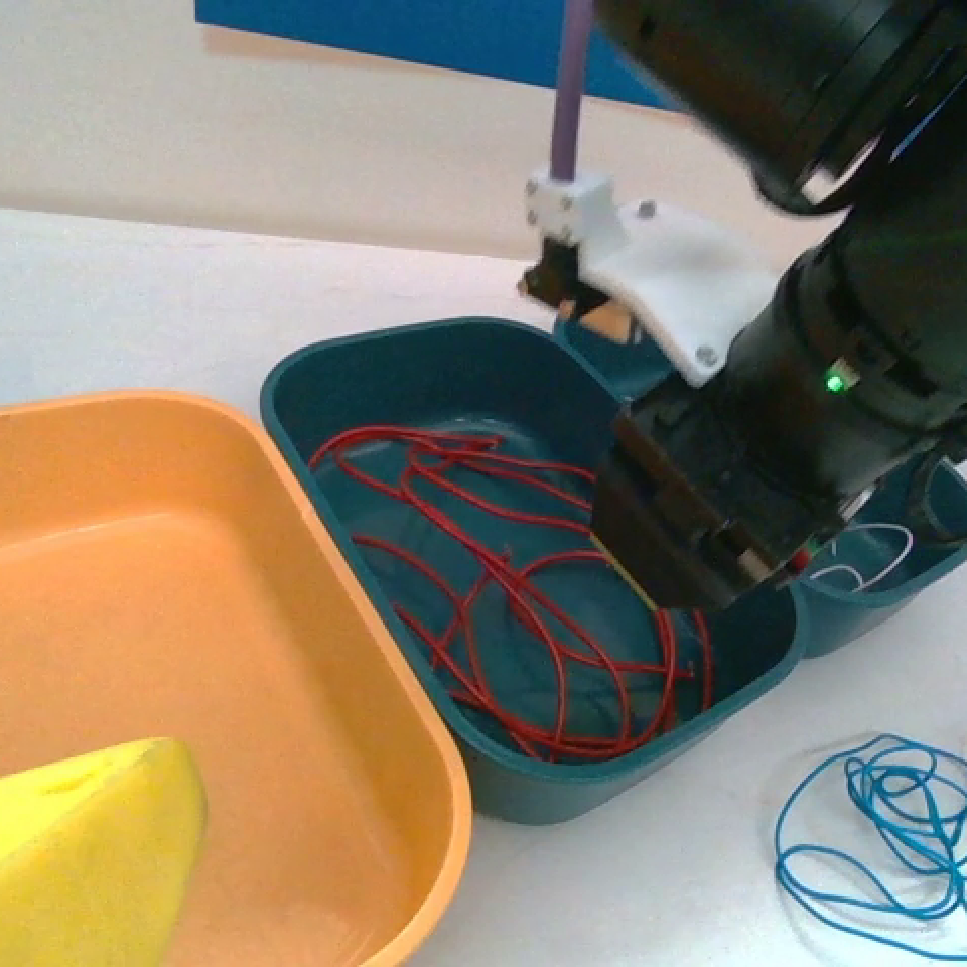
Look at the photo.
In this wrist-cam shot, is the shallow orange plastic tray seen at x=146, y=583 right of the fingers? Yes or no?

No.

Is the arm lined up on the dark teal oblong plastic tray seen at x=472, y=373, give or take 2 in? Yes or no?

No.

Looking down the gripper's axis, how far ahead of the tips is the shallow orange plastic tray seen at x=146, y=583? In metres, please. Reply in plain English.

The remaining forward travel before the fingers are even with the shallow orange plastic tray seen at x=146, y=583 is 0.203 m.

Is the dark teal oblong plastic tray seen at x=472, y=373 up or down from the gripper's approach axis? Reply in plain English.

To aim directly at the dark teal oblong plastic tray seen at x=472, y=373, the end effector must shift, in its own frame, down.

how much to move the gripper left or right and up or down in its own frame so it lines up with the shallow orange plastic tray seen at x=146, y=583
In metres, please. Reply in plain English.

The sideways and vertical offset from the gripper's axis to the shallow orange plastic tray seen at x=146, y=583 is 0.183 m to the left and 0.105 m down.

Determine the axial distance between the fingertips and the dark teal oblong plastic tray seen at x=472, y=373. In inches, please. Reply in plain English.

The forward distance from the fingertips along the gripper's pointing direction to the dark teal oblong plastic tray seen at x=472, y=373 is 13.5 in.

